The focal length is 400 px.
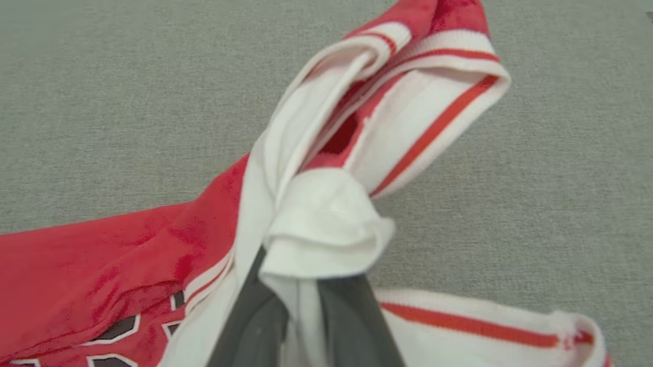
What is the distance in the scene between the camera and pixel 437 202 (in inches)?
9.50

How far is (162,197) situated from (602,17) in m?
0.36

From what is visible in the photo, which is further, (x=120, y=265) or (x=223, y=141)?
(x=223, y=141)

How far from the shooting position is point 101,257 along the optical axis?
0.21m

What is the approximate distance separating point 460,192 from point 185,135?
178 mm

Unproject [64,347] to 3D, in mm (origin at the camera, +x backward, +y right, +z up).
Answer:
(-196, -139, -87)

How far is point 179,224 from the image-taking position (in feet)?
0.72

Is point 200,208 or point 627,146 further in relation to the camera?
point 627,146

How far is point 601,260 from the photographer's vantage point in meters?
0.23

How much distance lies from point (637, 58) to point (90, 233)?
398 millimetres

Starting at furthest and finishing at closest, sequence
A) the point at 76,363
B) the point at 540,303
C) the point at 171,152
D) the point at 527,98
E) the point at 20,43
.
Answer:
1. the point at 20,43
2. the point at 527,98
3. the point at 171,152
4. the point at 540,303
5. the point at 76,363

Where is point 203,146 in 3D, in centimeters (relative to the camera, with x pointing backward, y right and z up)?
(-25.5, -8.1, 2.4)

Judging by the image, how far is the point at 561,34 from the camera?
31.5 centimetres

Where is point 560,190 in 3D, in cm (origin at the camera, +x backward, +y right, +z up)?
(-24.8, 13.9, -0.4)

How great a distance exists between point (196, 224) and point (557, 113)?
0.796ft

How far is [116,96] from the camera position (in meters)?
0.28

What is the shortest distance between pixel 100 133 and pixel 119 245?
89mm

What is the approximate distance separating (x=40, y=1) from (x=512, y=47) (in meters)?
0.41

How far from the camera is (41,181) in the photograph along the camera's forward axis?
0.24m

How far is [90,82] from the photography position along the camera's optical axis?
282 millimetres

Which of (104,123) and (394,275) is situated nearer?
(394,275)

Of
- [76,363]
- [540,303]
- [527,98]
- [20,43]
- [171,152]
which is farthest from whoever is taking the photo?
[20,43]

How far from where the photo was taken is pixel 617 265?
0.23 m
